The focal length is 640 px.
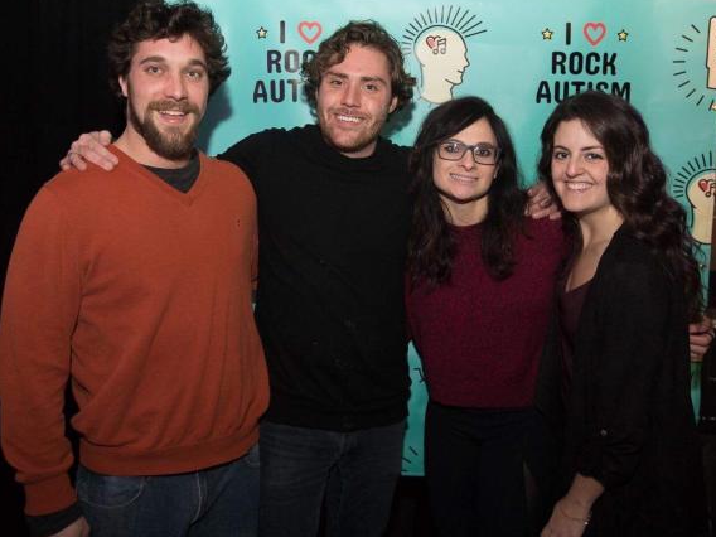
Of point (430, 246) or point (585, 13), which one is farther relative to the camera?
point (585, 13)

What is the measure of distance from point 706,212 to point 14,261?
232 centimetres

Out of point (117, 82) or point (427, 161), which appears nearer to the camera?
point (117, 82)

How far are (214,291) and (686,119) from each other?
186cm

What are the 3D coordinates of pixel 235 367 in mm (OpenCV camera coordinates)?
(-317, 255, 1655)

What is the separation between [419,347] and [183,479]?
2.78 feet

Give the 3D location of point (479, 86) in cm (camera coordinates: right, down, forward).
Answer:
(46, -68, 239)

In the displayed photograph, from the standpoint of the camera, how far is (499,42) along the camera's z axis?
2.36 m

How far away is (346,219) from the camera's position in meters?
1.90

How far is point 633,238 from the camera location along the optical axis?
160cm

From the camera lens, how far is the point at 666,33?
233 cm

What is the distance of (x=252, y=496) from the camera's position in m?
1.78

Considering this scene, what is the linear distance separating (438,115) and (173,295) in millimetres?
994

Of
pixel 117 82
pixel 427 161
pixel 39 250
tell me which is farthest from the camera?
pixel 427 161

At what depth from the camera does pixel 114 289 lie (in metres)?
1.49

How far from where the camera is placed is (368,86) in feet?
6.49

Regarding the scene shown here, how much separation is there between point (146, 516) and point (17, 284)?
63 centimetres

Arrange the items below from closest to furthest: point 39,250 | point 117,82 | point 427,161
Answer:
1. point 39,250
2. point 117,82
3. point 427,161

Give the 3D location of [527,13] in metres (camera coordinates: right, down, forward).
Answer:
(0.63, -0.94, 2.35)

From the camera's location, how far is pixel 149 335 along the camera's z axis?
1.51 m

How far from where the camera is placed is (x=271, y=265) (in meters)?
1.92

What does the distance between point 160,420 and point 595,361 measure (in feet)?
3.50

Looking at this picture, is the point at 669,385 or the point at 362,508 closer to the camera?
the point at 669,385
